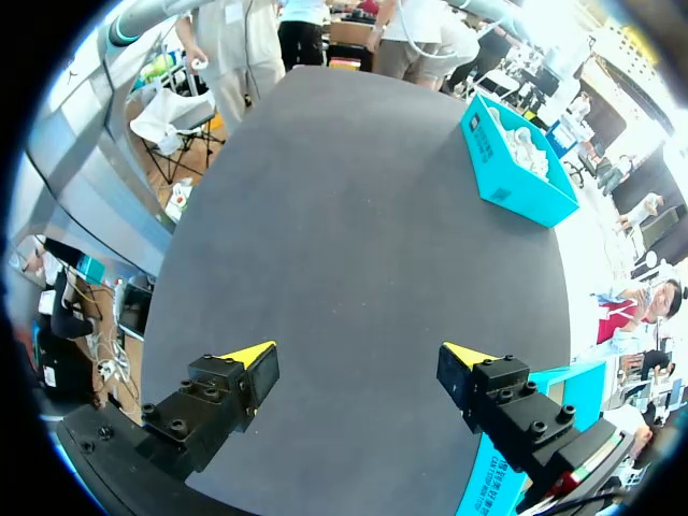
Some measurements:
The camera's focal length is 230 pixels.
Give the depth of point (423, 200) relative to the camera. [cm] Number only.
44.5
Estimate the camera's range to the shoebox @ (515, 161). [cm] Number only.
35.9
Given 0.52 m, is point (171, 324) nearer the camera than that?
yes
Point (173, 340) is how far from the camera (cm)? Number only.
27.1
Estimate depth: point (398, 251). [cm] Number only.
39.4
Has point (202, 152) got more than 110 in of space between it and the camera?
no
